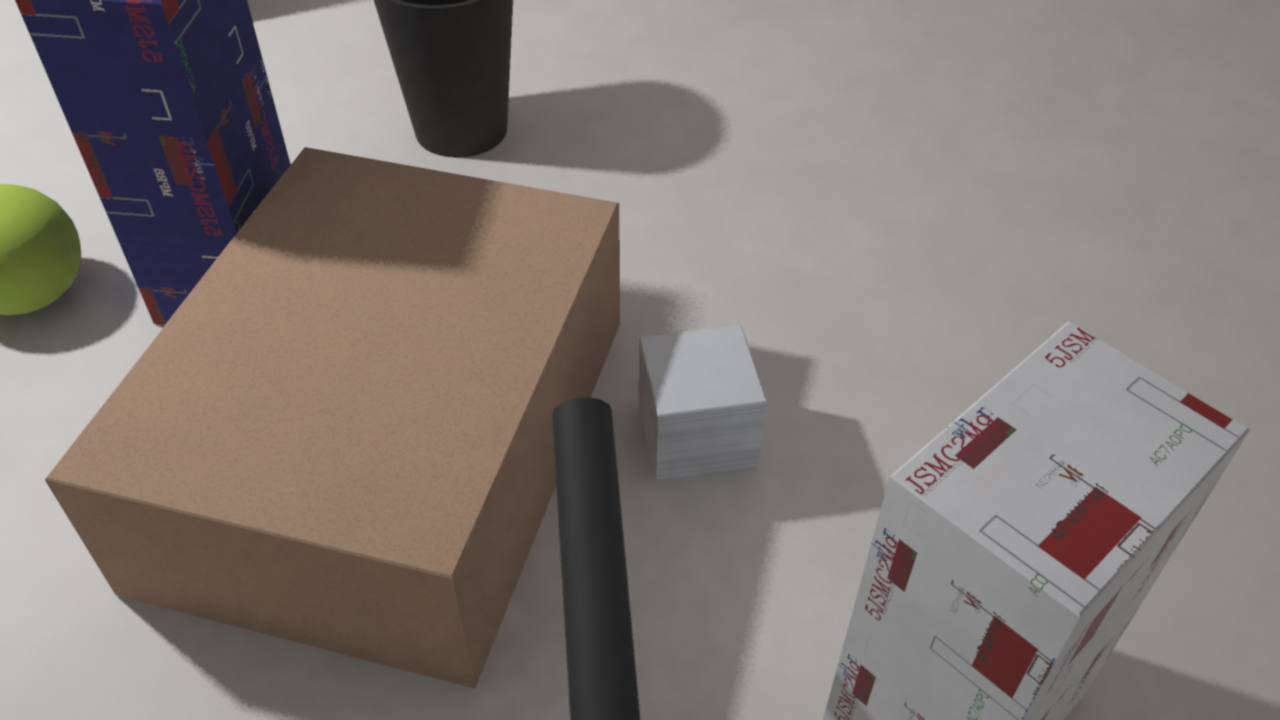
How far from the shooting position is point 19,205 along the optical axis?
22.77 inches

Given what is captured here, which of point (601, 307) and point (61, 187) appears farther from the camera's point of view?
point (61, 187)

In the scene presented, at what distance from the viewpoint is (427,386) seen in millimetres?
466

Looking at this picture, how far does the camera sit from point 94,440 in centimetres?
44.6

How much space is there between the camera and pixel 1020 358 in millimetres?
595

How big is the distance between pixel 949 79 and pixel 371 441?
0.503 meters

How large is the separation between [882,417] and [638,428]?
12.1 centimetres

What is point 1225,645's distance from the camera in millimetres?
482

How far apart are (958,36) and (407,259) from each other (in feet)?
1.564

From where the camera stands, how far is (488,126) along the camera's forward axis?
69.8cm

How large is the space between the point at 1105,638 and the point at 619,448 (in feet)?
0.790

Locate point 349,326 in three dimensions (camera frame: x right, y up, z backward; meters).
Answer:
(-0.124, 0.014, -0.489)

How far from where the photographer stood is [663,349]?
530 millimetres

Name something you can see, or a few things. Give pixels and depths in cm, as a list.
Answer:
- box [1027, 539]: 31.3 cm

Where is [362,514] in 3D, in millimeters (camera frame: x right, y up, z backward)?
(-103, -57, -423)

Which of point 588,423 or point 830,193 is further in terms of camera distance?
point 830,193

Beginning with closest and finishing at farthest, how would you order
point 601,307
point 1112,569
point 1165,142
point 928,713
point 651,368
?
1. point 1112,569
2. point 928,713
3. point 651,368
4. point 601,307
5. point 1165,142

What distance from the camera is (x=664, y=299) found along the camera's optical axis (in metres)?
0.623
